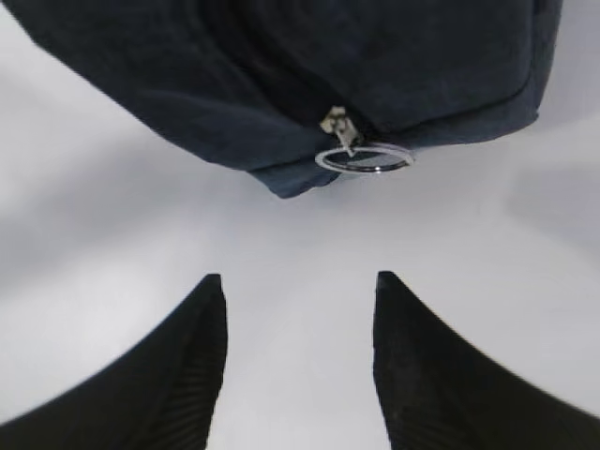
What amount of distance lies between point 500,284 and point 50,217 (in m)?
0.28

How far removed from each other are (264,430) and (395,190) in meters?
0.15

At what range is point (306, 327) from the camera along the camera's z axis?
262 mm

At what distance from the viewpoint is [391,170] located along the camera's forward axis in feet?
0.81

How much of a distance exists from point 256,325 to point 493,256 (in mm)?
136

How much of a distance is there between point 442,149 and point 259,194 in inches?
4.17

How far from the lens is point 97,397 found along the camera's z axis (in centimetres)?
6.8

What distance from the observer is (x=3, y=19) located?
12.45 inches

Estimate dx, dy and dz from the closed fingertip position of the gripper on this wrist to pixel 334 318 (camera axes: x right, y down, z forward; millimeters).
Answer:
(19, 36, 137)

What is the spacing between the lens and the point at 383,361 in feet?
0.35

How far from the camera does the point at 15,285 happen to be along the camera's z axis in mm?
306

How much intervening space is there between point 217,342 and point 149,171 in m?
0.20

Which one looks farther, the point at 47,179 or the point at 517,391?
the point at 47,179

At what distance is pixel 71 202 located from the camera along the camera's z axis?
11.77 inches

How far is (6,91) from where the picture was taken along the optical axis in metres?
0.31

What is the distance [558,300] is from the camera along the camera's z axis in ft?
0.77

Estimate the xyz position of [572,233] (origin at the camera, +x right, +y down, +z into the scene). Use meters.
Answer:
(0.135, 0.013, 0.233)

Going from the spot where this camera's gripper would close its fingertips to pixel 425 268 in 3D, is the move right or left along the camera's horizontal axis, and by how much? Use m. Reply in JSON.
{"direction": "right", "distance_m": 0.067}

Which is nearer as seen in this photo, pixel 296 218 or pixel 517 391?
pixel 517 391

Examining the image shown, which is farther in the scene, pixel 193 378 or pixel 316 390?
pixel 316 390

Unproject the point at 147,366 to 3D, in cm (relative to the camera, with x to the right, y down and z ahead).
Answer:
(-2.6, 2.6, 7.7)

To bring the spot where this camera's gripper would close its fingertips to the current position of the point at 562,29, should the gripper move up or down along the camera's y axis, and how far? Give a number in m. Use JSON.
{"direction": "up", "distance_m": 0.116}

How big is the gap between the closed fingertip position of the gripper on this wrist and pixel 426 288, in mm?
145

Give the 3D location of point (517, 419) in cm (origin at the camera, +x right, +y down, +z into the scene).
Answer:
(2.8, 2.8, 6.1)
